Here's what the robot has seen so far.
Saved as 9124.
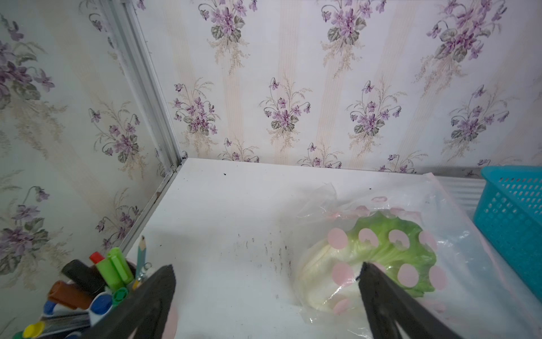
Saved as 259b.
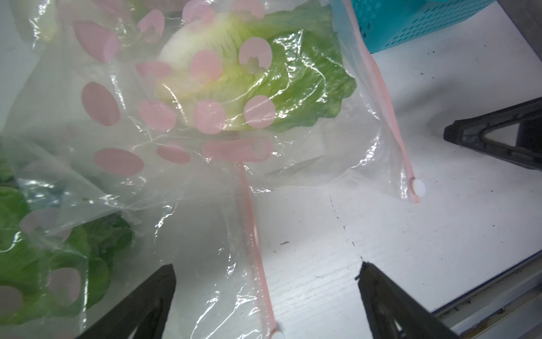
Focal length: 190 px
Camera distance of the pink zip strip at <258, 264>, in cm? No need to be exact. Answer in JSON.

{"value_cm": 20}

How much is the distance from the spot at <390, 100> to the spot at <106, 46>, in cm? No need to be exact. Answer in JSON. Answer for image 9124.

{"value_cm": 59}

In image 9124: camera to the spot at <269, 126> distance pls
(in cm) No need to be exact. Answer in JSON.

{"value_cm": 48}

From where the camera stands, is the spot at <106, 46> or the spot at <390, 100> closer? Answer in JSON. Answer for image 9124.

{"value": "spot at <106, 46>"}

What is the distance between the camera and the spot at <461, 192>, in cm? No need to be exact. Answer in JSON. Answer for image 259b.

{"value_cm": 24}

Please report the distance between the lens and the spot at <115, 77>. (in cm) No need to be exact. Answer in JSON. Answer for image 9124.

{"value_cm": 38}

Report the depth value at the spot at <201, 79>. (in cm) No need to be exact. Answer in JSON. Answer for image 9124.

{"value_cm": 43}

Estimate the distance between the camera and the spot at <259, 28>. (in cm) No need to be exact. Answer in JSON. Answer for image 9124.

{"value_cm": 37}

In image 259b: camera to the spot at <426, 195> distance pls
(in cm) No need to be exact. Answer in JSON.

{"value_cm": 23}

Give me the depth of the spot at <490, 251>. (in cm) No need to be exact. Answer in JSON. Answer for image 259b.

{"value_cm": 22}

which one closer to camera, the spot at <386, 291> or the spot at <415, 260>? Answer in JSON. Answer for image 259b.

{"value": "spot at <386, 291>"}

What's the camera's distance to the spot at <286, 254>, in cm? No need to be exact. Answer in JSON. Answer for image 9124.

{"value_cm": 35}

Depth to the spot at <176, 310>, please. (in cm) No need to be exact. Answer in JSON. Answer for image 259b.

{"value_cm": 19}

